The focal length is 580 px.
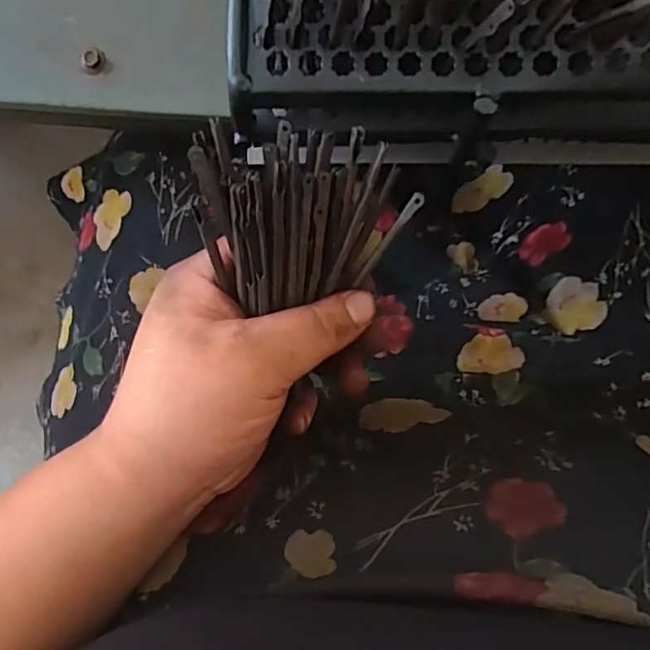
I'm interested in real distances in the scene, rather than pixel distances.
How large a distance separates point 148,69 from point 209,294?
0.170 m

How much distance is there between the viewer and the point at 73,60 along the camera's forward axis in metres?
0.322

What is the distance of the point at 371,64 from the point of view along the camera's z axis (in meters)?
0.229

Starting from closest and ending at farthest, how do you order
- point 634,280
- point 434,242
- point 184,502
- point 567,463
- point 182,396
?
point 182,396
point 184,502
point 567,463
point 634,280
point 434,242

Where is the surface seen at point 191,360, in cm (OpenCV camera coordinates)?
(-4.8, 1.4, 20.1)

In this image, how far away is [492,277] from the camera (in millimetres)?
369

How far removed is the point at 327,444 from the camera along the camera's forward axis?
268 millimetres

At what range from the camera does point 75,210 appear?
420 millimetres

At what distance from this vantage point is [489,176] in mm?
429

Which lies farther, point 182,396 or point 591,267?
point 591,267

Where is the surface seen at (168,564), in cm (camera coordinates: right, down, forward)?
(-7.1, 10.9, 24.1)

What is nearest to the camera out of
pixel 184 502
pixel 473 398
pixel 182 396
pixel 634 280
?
pixel 182 396

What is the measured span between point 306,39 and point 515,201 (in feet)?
0.760

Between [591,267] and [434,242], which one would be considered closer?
[591,267]

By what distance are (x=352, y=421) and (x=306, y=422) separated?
0.151ft

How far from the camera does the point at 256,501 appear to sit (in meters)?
0.248

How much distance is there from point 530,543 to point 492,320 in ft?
0.531

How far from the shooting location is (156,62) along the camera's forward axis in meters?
0.321

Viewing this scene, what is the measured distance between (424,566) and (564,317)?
0.202m

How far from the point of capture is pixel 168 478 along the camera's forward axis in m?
0.201

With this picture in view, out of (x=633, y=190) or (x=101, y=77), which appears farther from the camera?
(x=633, y=190)

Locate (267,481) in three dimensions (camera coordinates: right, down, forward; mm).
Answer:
(-27, 73, 255)

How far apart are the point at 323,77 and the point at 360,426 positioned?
5.88 inches
